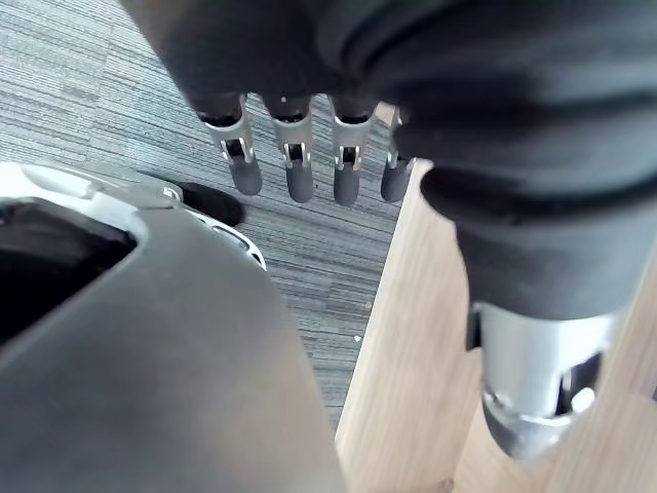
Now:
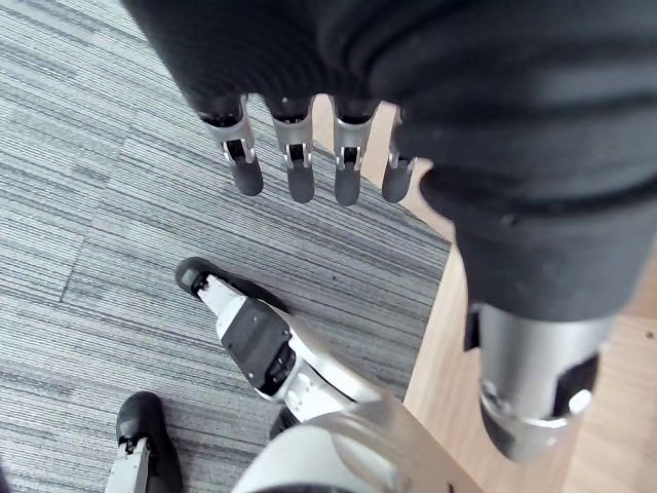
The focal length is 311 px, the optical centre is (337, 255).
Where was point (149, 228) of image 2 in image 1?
[144, 145]
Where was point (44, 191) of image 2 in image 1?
[38, 113]
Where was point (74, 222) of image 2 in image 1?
[73, 142]
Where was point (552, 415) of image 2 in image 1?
on the gripper
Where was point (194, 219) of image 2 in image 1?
[184, 135]
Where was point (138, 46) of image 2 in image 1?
out of view
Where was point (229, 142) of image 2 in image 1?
on the gripper
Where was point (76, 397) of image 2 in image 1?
hidden
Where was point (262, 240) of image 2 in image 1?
hidden
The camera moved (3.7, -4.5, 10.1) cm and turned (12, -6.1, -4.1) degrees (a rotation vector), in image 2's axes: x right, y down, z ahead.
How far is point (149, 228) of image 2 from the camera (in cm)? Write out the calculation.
Match in image 1: (144, 145)
Lens distortion: small
With the camera's turn undone = (144, 145) rotated by (-12, 6.1, 4.1) degrees = (201, 207)
Parallax in x = 201 - 149 = 52 px
Pixels from centre = 201 - 337 = -136 px
Depth = (focal length · move right - pixels from centre · move ahead) / parallax = (311 · 3.7 - (-136) · 10.1) / 52 = (1150.7 - (-1373.6)) / 52 = 2524.3 / 52 = 48.5 cm
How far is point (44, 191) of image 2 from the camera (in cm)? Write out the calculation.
Match in image 1: (38, 113)
Lens distortion: small
With the camera's turn undone = (38, 113) rotated by (-12, 6.1, 4.1) degrees = (120, 178)
Parallax in x = 120 - 44 = 76 px
Pixels from centre = 120 - 337 = -217 px
Depth = (focal length · move right - pixels from centre · move ahead) / parallax = (311 · 3.7 - (-217) · 10.1) / 76 = (1150.7 - (-2191.7)) / 76 = 3342.4 / 76 = 44.0 cm
